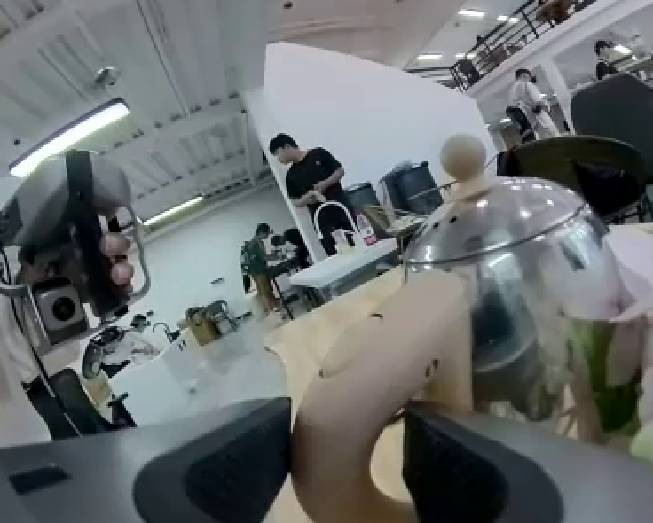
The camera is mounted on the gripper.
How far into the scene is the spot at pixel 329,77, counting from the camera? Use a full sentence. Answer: The spot at pixel 329,77 sits 3.155 meters from the camera.
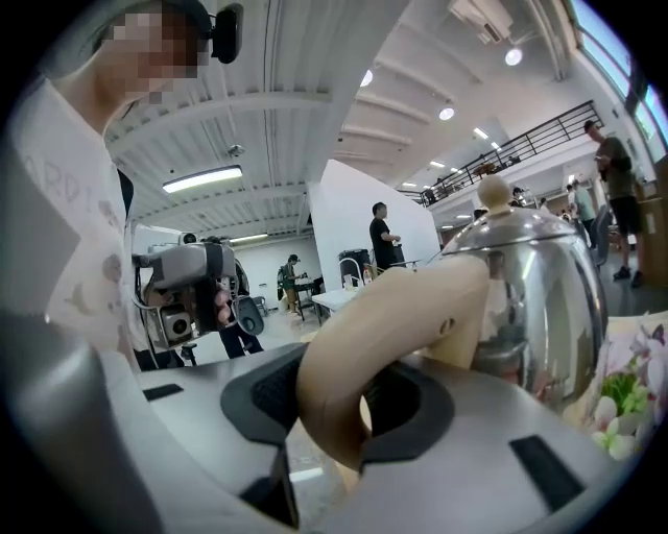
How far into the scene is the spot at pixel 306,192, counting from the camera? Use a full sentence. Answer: The spot at pixel 306,192 sits 2.992 meters from the camera.
